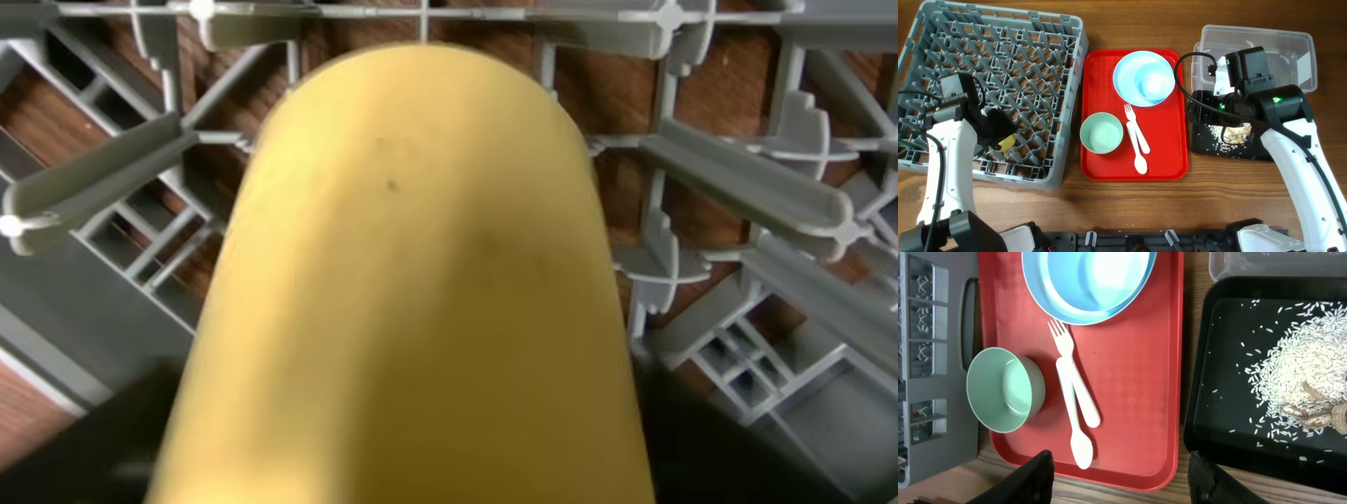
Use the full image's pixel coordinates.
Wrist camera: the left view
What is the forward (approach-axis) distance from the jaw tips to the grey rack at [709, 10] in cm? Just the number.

8.4

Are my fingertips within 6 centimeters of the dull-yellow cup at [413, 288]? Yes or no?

Yes

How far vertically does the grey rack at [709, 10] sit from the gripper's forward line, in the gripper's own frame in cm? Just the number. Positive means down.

-4.4

